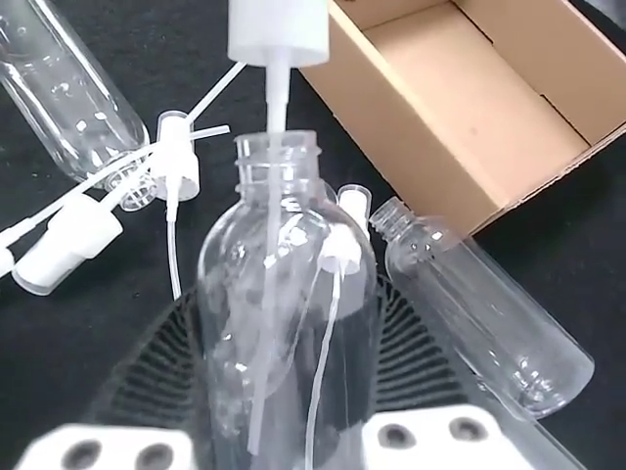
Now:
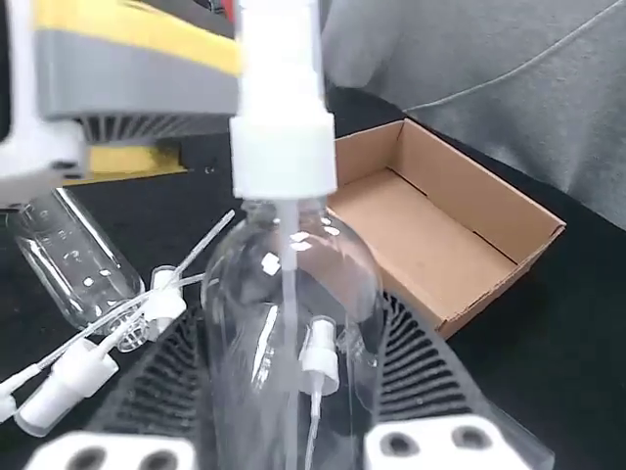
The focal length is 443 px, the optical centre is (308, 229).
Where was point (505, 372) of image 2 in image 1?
[549, 262]
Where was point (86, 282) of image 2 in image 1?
[79, 126]
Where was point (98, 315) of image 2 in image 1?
[97, 166]
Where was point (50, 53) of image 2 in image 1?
out of view
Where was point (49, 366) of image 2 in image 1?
[46, 221]
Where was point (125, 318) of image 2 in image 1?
[128, 173]
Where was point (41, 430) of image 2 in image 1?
[42, 289]
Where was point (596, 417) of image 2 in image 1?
out of view
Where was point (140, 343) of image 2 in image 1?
[146, 202]
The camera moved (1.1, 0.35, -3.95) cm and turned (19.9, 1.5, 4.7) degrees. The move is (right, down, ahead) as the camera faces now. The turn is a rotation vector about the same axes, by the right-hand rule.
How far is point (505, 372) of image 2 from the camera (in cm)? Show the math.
Match in image 1: (549, 262)
Lens distortion: small
With the camera's turn undone = (549, 262) rotated by (-19.9, -1.5, -4.7) degrees = (562, 404)
Shift in x = 562 - 505 = 57 px
Pixels from centre = 562 - 308 = 254 px
Depth = (focal length × move right - pixels from centre × move ahead) / shift = (443 × 1.1 - 254 × (-3.95)) / 57 = (487.3 - (-1003.3)) / 57 = 1490.6 / 57 = 26.2 cm
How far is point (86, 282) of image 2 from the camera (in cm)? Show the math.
Match in image 1: (79, 126)
Lens distortion: small
With the camera's turn undone = (79, 126) rotated by (-19.9, -1.5, -4.7) degrees = (66, 301)
Shift in x = 66 - 86 = -20 px
Pixels from centre = 66 - 308 = -242 px
Depth = (focal length × move right - pixels from centre × move ahead) / shift = (443 × 1.1 - (-242) × (-3.95)) / (-20) = (487.3 - 955.9) / (-20) = -468.6 / (-20) = 23.4 cm
